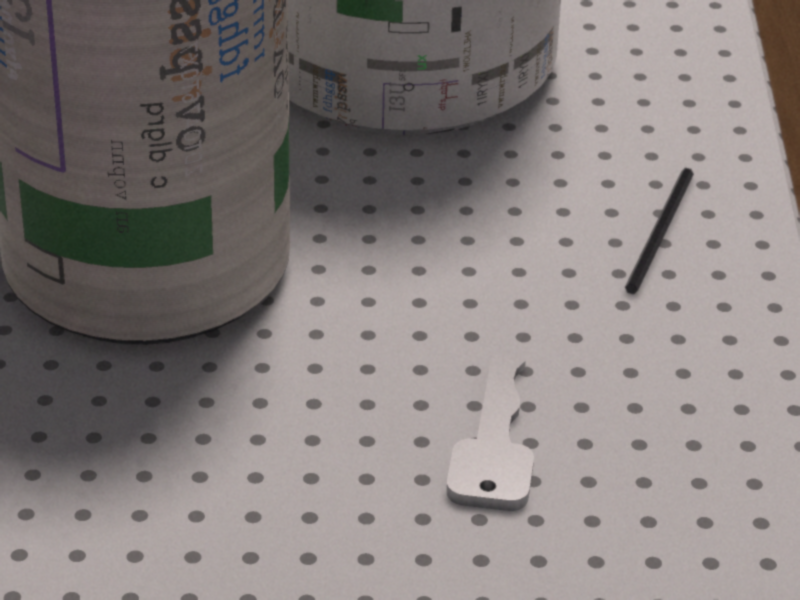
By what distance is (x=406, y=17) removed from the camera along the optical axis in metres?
0.630

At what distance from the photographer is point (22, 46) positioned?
0.537 m

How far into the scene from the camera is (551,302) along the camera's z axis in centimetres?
60.6

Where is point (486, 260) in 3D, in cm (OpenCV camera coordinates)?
(2.3, -1.0, 61.9)

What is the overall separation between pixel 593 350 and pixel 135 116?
0.433ft

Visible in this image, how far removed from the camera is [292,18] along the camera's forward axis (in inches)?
25.38

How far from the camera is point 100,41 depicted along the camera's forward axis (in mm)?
528

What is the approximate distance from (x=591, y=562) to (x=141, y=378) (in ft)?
0.401

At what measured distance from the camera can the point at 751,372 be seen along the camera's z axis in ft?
1.926

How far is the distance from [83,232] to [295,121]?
116 millimetres

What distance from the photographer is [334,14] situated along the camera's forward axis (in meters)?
0.635

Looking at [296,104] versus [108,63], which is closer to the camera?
[108,63]

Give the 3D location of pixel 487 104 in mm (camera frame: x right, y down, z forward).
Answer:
(24, -54, 656)

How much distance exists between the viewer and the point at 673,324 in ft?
1.971

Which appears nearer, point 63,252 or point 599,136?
point 63,252

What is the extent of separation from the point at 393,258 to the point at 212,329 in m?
0.057

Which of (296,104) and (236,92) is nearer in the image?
(236,92)
